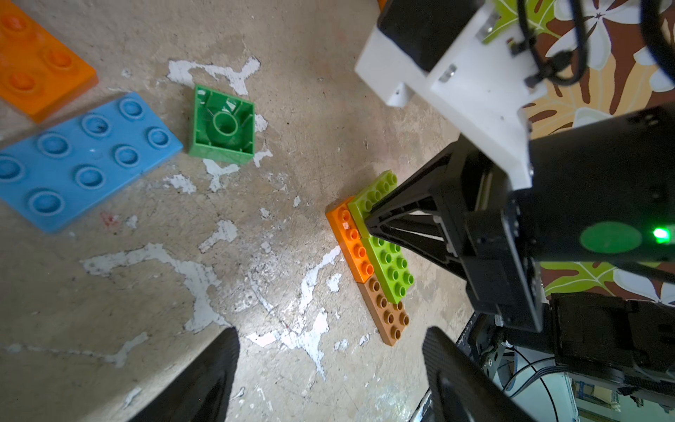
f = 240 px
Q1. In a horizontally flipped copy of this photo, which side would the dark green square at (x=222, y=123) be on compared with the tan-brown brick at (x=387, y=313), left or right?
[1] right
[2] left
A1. [1] right

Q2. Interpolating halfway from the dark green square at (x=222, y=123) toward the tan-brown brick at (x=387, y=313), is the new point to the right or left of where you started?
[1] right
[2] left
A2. [1] right

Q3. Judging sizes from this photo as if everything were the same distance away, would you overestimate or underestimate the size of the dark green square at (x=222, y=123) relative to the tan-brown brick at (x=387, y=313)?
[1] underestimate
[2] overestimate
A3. [2] overestimate

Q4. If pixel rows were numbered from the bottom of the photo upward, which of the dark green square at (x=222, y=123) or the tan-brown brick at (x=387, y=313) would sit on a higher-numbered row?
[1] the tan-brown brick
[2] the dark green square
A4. [2] the dark green square

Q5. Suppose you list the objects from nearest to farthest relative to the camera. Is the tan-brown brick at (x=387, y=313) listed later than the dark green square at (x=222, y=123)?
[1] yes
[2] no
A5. [1] yes

